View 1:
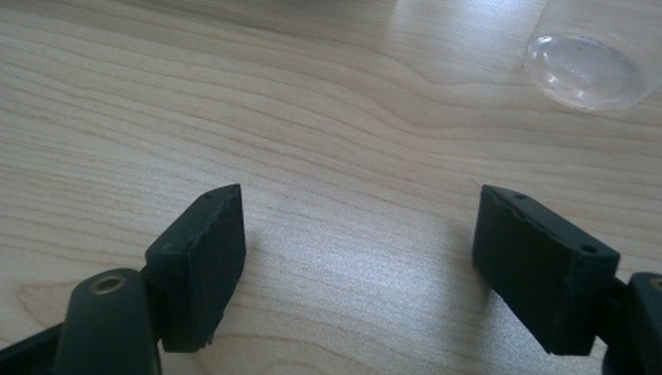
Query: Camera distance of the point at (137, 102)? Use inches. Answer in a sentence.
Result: From where the picture was taken, the point at (137, 102) is about 5.4 inches away.
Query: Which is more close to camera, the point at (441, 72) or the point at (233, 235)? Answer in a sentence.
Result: Between the point at (441, 72) and the point at (233, 235), the one more in the foreground is the point at (233, 235).
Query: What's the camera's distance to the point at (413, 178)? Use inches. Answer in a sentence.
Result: The photo places the point at (413, 178) at a depth of 4.7 inches.
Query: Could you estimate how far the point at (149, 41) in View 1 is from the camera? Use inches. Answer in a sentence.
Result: The depth of the point at (149, 41) in View 1 is 6.1 inches.
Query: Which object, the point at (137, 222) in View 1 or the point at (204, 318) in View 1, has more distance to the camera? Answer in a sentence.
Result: Looking at the point at (137, 222) in View 1 and the point at (204, 318) in View 1, the one further back is the point at (137, 222) in View 1.
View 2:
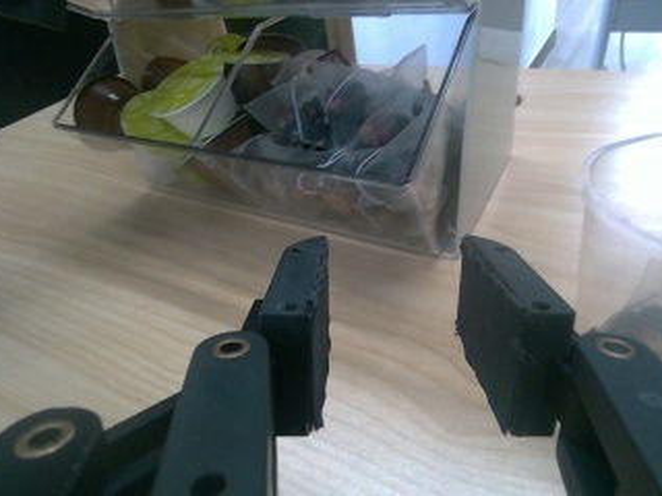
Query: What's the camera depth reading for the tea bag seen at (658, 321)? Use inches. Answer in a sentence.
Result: The tea bag seen at (658, 321) lies at roughly 5.2 inches from the camera.
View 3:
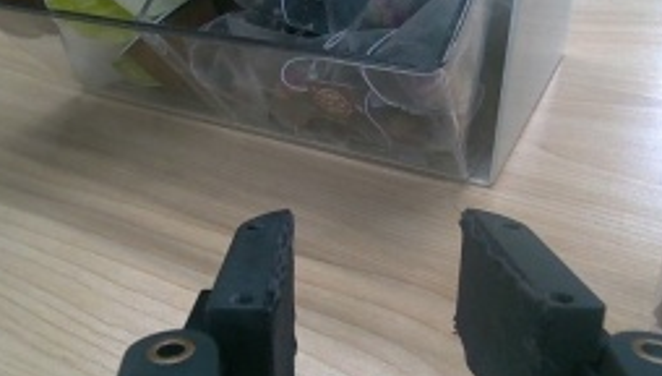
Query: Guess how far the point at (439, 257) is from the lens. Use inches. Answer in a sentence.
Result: The camera is separated from the point at (439, 257) by 8.4 inches.
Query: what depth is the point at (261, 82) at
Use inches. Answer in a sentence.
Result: The distance between the lens and the point at (261, 82) is 9.2 inches.
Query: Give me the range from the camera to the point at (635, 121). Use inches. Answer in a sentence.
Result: Measured from the camera, the point at (635, 121) is 10.3 inches away.
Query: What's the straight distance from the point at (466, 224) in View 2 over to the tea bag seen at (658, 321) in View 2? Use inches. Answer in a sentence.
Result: The estimated distance from the tea bag seen at (658, 321) in View 2 to the point at (466, 224) in View 2 is 5.1 inches.
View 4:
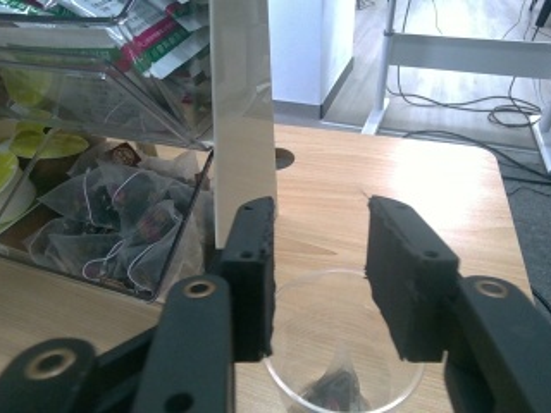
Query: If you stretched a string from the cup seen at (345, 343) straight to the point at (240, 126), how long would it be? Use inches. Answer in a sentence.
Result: Going straight from the cup seen at (345, 343) to the point at (240, 126) covers 6.3 inches.
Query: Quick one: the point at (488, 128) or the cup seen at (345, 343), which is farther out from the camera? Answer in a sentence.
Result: Of the cup seen at (345, 343) and the point at (488, 128), the more distant from the viewpoint is the point at (488, 128).
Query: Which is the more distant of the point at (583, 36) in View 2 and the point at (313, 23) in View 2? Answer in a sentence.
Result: Of the pair the point at (583, 36) in View 2 and the point at (313, 23) in View 2, the one farther out is the point at (583, 36) in View 2.
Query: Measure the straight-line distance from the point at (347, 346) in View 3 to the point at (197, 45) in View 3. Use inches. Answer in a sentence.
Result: The Euclidean distance from the point at (347, 346) in View 3 to the point at (197, 45) in View 3 measures 5.2 inches.
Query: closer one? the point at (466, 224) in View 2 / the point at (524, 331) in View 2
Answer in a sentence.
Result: Out of the point at (466, 224) in View 2 and the point at (524, 331) in View 2, closest to the camera is the point at (524, 331) in View 2.
